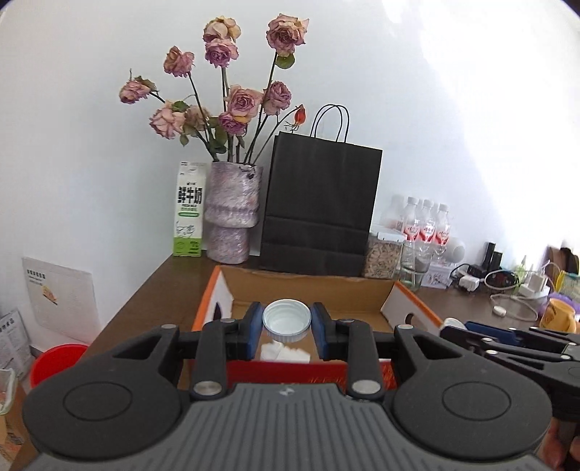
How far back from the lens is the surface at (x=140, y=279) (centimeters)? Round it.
Roughly 77 centimeters
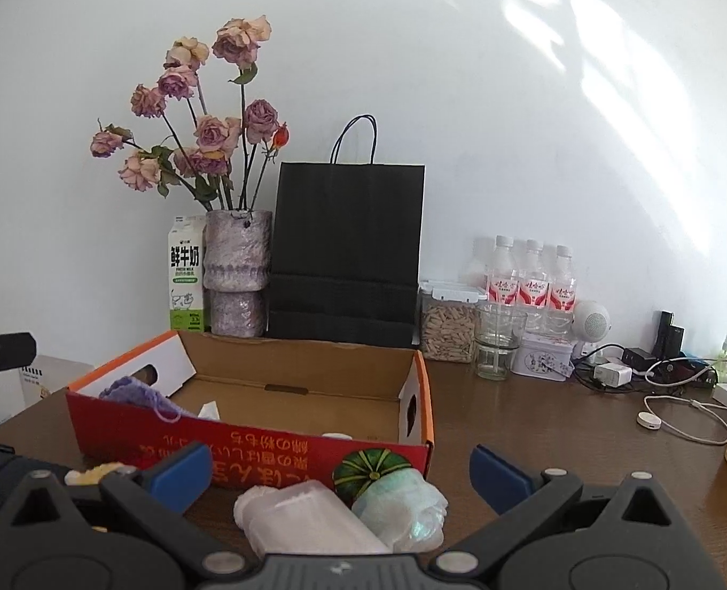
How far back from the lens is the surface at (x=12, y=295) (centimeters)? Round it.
Roughly 92 centimeters
